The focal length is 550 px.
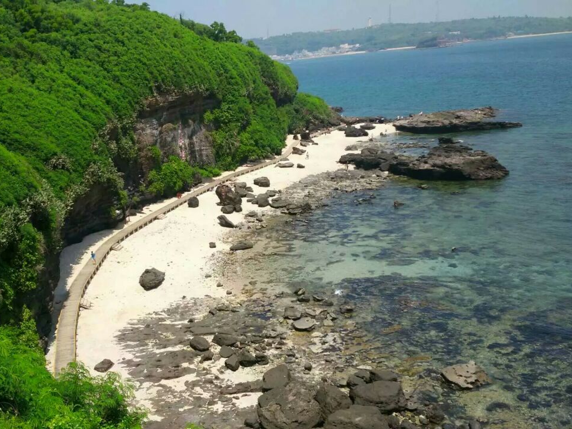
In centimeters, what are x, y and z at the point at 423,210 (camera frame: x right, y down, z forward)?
(1371, -45, 5646)

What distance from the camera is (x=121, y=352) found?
32.1m

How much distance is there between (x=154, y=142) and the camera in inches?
2377

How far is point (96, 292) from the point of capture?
38.8m

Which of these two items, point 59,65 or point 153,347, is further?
point 59,65

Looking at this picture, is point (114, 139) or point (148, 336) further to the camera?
point (114, 139)

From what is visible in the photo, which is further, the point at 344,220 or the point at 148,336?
the point at 344,220

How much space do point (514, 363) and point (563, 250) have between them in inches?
691

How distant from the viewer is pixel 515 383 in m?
28.8

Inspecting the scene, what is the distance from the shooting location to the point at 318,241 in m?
49.0

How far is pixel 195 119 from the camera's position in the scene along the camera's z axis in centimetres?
6959

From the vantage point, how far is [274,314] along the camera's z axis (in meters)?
36.6

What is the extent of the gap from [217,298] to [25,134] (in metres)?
20.3

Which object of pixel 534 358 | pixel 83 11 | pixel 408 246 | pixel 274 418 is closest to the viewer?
pixel 274 418

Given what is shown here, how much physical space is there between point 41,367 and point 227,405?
9838 mm

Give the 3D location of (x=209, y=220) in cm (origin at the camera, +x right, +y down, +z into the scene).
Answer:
(-755, 56, 5410)

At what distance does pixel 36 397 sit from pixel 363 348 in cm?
1975

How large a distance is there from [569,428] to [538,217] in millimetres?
30251

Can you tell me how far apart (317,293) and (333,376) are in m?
9.95

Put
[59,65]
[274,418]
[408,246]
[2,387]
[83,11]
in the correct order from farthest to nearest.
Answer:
[83,11], [59,65], [408,246], [274,418], [2,387]

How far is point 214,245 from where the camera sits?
47.6 metres

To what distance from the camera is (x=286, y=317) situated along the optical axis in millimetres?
35888

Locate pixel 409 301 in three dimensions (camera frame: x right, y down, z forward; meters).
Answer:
(8.23, 5.86, 37.76)
